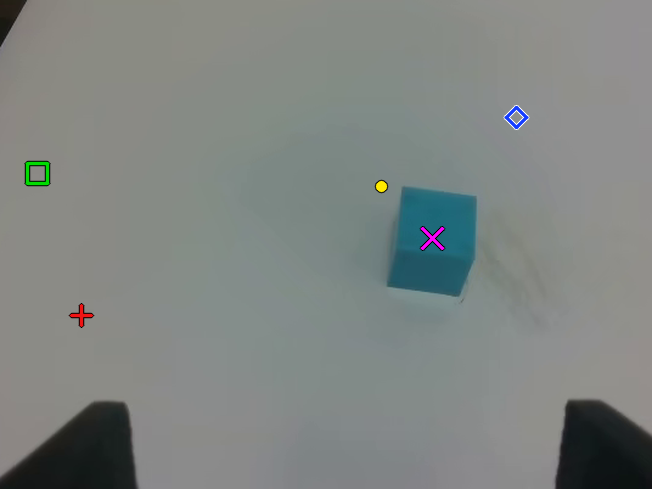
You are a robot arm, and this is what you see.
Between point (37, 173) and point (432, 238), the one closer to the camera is point (432, 238).
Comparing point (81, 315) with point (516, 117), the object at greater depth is point (516, 117).
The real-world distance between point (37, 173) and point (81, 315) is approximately 11.5 cm.
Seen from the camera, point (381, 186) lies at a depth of 41.2 cm.
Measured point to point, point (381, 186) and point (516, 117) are 12.0 cm apart.
